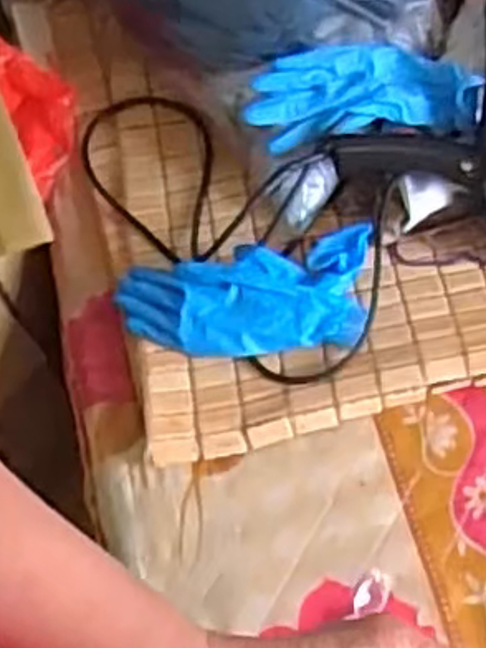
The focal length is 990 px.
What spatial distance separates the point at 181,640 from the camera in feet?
1.051

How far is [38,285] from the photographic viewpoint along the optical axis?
0.985 m

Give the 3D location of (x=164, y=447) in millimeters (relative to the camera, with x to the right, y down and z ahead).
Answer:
(-63, 102, 835)

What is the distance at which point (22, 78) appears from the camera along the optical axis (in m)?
0.943

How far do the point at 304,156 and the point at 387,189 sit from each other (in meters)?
0.084

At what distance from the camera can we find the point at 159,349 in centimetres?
86.9

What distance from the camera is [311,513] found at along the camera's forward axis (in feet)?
2.700

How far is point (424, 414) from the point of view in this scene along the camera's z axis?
2.711ft

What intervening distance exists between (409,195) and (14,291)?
15.48 inches

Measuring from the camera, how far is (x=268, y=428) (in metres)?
0.832

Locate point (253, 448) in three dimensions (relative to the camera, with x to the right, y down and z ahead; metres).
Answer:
(0.010, 0.105, 0.835)

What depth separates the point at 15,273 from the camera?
981 mm

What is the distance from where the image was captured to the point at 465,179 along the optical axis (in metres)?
0.882

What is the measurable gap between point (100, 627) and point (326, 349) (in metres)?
0.543

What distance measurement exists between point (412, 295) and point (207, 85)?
26.9 centimetres

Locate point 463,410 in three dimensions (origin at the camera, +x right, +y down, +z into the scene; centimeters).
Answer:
(18.7, 7.3, 82.0)
